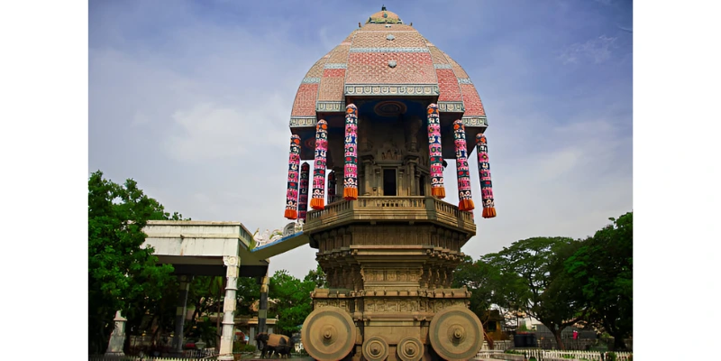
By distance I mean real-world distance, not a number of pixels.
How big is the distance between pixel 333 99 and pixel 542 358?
17.5 m

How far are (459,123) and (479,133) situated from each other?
7.32 feet

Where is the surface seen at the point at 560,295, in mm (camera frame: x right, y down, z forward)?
(14848, 8547, 37219)

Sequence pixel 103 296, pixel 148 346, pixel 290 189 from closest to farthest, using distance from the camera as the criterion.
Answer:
pixel 103 296, pixel 290 189, pixel 148 346

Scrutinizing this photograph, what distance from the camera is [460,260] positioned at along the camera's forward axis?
22078mm

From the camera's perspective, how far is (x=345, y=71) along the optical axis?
877 inches

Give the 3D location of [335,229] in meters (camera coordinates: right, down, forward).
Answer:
(-1.05, 2.09, 21.30)

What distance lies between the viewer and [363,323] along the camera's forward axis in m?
19.3

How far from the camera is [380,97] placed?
20.7 metres

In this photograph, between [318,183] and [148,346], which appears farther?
[148,346]

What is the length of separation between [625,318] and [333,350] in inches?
769

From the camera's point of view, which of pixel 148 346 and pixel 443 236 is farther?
pixel 148 346

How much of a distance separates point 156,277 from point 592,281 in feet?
81.9

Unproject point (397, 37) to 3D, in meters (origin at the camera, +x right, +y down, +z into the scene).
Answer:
(1.66, -6.51, 22.80)

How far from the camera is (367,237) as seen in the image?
792 inches

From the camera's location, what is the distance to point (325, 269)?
22516mm

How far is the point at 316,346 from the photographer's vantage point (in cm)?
1859

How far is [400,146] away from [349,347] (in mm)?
9305

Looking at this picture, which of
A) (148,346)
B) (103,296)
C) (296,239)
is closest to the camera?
(103,296)

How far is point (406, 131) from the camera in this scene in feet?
76.3

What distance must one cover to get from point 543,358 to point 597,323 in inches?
662

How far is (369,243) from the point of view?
20.0 meters
